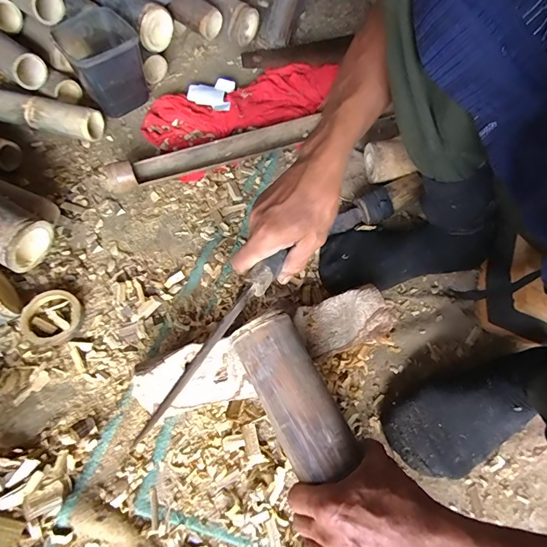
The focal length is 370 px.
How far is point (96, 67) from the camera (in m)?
0.594
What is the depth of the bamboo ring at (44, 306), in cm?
51.9
